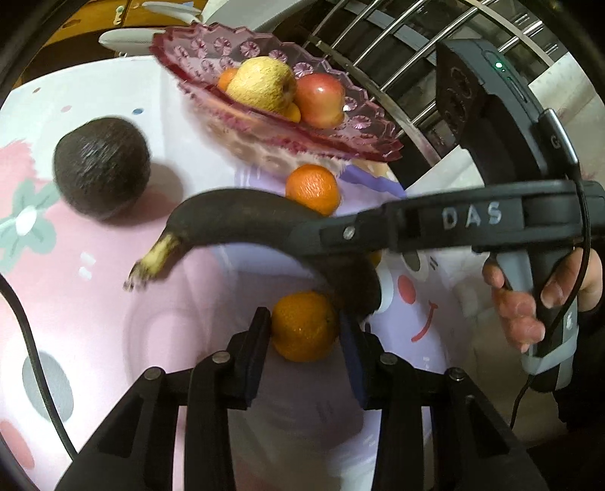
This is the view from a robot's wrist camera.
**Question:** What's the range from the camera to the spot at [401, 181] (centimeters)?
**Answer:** 45.2

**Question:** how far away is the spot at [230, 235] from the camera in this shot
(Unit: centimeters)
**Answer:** 13.2

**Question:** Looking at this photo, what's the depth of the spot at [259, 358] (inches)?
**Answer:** 3.4

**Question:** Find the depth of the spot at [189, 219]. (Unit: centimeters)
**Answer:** 11.6

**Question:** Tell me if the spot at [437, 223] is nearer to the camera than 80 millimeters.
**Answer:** Yes.

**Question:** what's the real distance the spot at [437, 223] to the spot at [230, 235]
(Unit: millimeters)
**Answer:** 109

